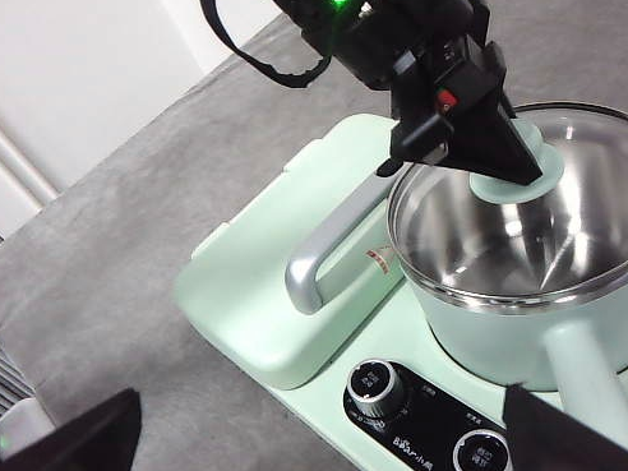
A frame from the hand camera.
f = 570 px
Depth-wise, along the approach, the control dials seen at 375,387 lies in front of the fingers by 0.209 m.
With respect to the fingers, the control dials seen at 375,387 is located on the right.
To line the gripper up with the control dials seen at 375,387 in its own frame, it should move 0.034 m right and 0.131 m down.
